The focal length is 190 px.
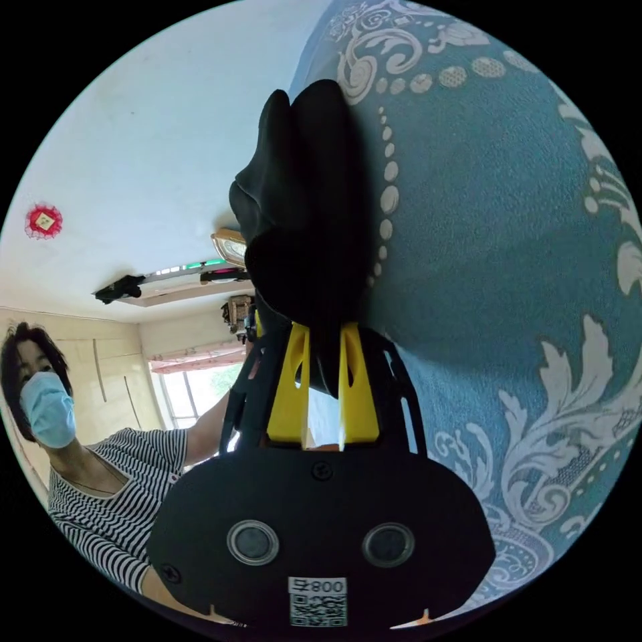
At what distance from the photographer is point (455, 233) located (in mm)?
96

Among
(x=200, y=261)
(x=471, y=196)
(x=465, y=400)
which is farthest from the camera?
(x=200, y=261)

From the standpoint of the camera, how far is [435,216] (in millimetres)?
107

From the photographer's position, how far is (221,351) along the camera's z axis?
4.05 metres

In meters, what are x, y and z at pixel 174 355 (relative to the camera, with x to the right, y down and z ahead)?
(-3.708, 0.729, 3.786)

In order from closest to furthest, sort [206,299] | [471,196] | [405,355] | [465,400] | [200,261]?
1. [471,196]
2. [465,400]
3. [405,355]
4. [200,261]
5. [206,299]

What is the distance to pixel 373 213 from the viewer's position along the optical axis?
0.557 feet

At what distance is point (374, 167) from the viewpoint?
0.475 ft

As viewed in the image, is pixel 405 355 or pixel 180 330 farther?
pixel 180 330

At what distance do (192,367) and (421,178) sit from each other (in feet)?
16.87

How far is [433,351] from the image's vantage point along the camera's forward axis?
14.0 centimetres

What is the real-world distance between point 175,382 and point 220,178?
17.296 ft

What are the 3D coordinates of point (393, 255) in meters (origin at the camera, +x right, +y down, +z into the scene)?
(0.066, -0.067, 0.164)

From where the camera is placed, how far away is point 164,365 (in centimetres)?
374.6

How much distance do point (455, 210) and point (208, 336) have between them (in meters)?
4.90

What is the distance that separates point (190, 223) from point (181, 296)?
2338mm

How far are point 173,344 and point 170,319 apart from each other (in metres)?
0.61

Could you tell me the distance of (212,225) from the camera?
102.4cm

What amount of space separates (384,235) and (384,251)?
0.055 feet

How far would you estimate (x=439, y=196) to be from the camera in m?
0.10

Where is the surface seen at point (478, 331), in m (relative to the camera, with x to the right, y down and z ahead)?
(0.099, 0.003, 0.095)

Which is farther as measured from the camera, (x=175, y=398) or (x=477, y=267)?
(x=175, y=398)

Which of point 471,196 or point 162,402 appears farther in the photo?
point 162,402
